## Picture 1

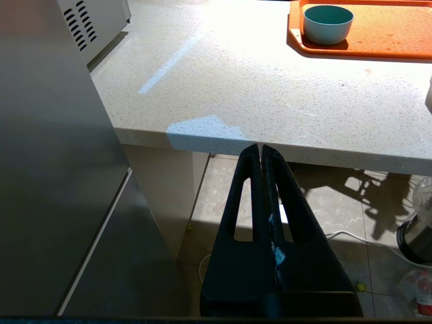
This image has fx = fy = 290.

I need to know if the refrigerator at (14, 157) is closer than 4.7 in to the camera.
nope
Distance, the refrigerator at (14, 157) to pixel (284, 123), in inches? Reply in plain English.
My estimate is 12.8 in.
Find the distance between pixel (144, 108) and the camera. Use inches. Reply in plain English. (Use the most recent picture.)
The camera is 19.0 in from pixel (144, 108).
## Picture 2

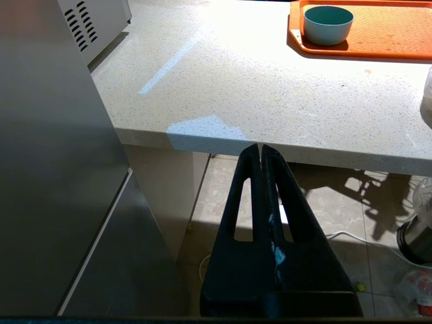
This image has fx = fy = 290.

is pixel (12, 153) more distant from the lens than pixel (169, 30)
nope
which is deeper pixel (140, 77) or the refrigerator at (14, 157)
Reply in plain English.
Pixel (140, 77) sits farther back.
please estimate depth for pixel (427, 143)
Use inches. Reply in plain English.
Somewhere near 15.0 in.
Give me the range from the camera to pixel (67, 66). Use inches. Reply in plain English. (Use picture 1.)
I'd say 12.8 in.
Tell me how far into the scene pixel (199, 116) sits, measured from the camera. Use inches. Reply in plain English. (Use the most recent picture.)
It's roughly 18.0 in from the lens.
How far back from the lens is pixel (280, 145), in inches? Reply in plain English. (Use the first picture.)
It's 16.0 in away.
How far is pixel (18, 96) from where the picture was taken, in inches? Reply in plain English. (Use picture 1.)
It's roughly 10.6 in from the lens.
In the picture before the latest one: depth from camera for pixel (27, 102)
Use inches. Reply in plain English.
Approximately 11.0 in.
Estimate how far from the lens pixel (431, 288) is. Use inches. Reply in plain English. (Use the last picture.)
Close to 39.2 in.
